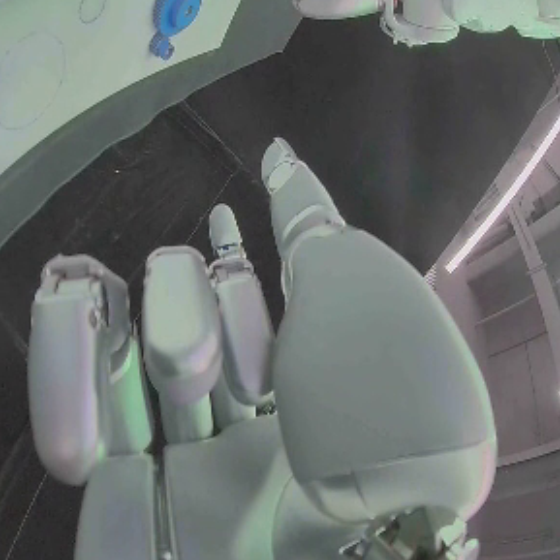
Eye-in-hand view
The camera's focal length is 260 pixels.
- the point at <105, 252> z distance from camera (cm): 67.0
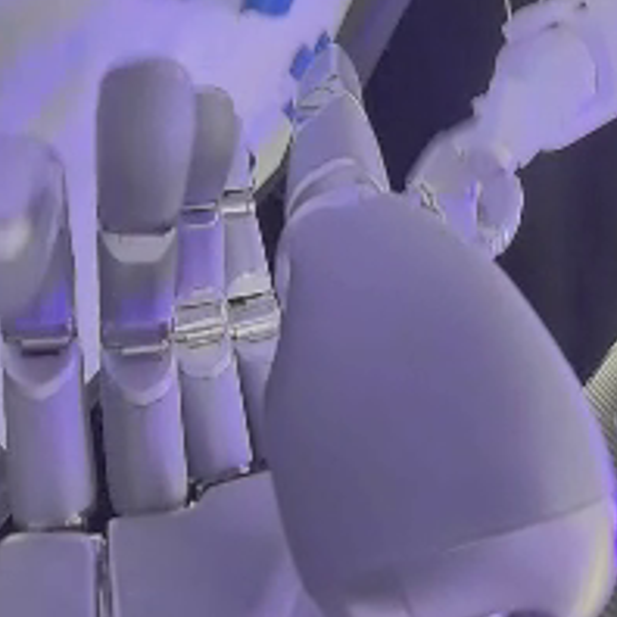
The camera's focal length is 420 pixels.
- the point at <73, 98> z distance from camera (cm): 12.5
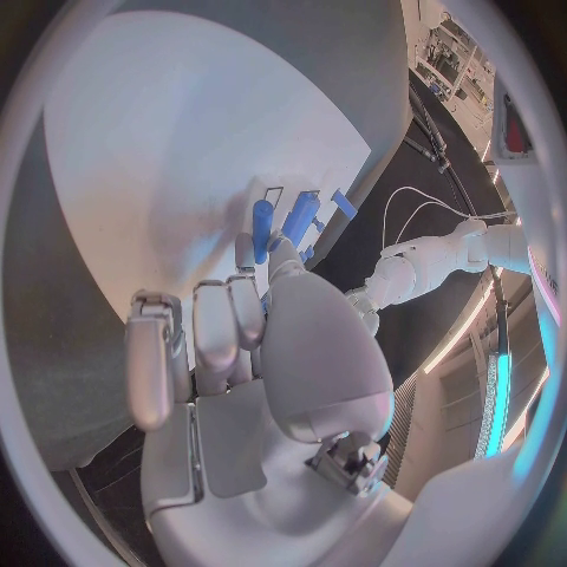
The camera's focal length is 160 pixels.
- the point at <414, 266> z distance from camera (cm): 27.3
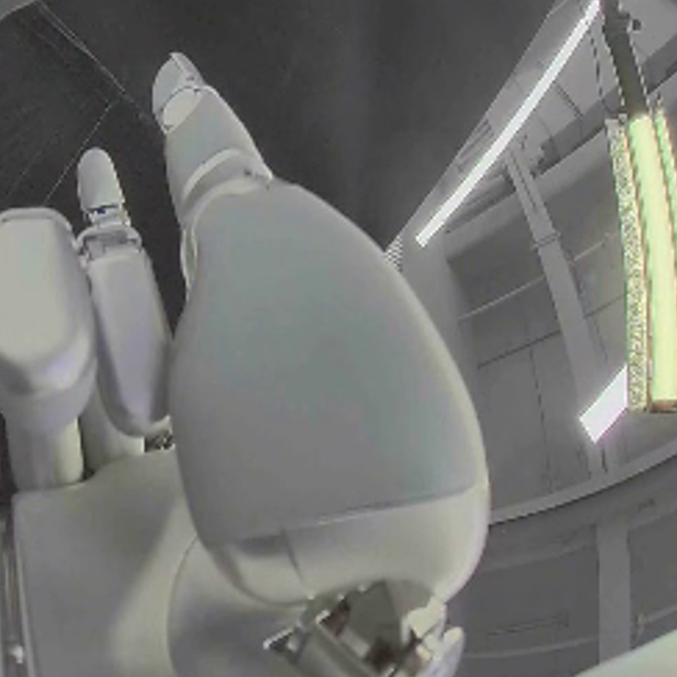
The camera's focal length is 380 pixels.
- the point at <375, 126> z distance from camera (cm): 101.8
